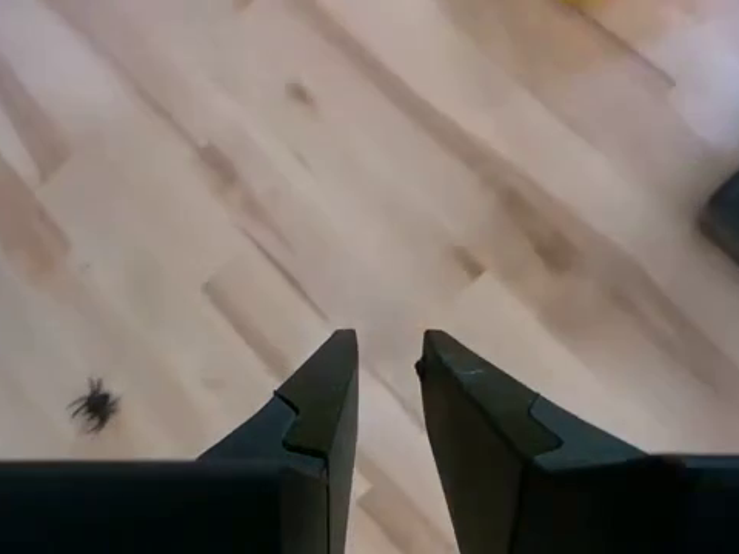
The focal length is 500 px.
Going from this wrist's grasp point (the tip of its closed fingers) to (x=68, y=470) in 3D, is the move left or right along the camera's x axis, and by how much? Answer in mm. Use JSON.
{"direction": "left", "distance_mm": 28}

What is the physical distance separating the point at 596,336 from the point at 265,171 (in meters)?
0.212

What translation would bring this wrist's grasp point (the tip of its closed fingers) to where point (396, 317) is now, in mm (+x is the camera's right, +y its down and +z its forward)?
(8, 5, 180)

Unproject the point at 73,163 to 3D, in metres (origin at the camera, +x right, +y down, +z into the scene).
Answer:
(-0.196, -0.075, 0.324)

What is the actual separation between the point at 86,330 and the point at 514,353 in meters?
0.263

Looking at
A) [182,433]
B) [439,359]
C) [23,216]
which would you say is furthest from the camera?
[23,216]

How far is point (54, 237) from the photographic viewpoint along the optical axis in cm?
32.2

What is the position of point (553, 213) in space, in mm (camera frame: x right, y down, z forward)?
(102, -36, 283)

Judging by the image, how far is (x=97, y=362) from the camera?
311 millimetres

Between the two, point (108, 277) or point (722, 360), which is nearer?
point (722, 360)

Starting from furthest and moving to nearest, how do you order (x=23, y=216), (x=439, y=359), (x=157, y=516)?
1. (x=23, y=216)
2. (x=439, y=359)
3. (x=157, y=516)

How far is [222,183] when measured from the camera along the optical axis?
1.014 feet

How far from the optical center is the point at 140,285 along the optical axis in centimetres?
31.1

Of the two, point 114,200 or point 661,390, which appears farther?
point 114,200

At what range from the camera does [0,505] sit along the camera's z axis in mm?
33

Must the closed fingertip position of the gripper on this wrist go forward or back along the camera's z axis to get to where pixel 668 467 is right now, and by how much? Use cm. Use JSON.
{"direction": "back", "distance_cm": 6.9}

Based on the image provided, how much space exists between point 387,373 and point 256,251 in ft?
0.349

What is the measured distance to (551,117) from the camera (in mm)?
287

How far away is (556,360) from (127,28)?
0.341 metres

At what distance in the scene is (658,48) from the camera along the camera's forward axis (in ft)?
0.925

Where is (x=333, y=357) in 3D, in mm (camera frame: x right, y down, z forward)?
(-7, 15, 91)

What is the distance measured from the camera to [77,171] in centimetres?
32.3

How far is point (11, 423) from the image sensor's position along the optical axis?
1.037 feet

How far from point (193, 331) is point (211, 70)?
6.53 inches

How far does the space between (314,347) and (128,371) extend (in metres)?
0.120

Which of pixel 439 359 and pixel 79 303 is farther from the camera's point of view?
pixel 79 303

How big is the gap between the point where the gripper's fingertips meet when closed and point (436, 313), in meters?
0.180
